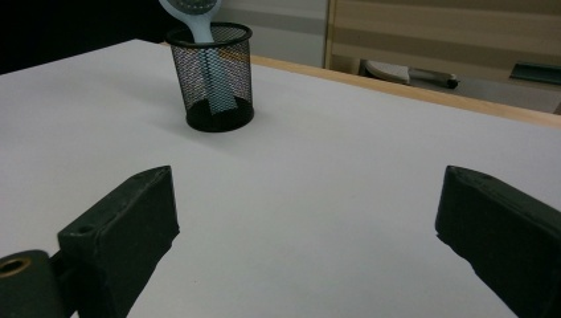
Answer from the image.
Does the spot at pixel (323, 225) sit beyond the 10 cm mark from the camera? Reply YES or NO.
YES.
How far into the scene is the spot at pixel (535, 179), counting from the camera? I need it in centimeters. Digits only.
25.7
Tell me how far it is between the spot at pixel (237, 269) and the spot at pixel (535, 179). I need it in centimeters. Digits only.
27.2
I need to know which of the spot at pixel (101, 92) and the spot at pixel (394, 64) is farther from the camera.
spot at pixel (394, 64)
